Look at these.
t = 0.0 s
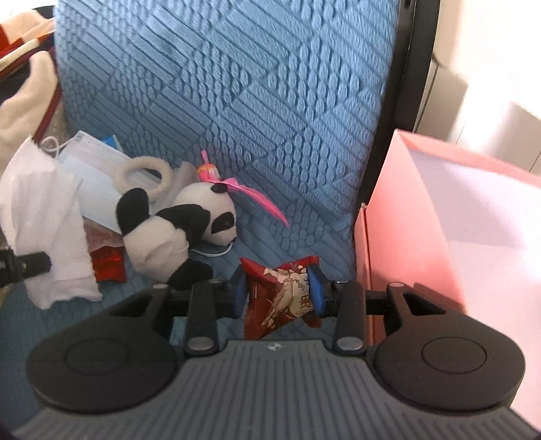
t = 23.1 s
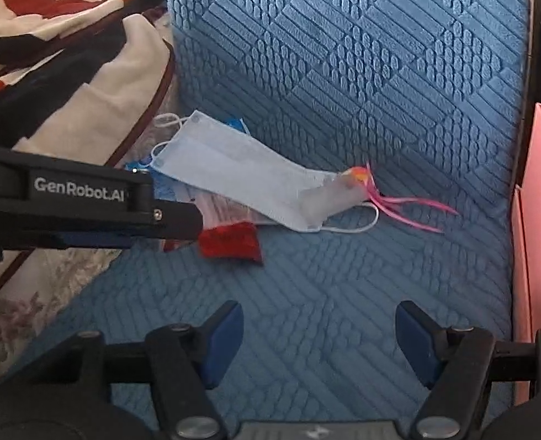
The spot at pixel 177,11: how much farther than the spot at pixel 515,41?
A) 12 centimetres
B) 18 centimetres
A
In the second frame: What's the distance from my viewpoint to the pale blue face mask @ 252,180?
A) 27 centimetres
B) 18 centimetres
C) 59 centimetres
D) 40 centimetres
D
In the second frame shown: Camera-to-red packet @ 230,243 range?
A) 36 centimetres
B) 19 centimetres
A
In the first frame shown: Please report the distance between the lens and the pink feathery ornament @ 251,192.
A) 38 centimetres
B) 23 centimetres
B
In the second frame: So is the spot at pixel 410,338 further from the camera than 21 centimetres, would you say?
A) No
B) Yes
A
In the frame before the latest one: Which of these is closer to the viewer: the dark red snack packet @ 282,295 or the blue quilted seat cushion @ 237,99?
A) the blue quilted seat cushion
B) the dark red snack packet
B
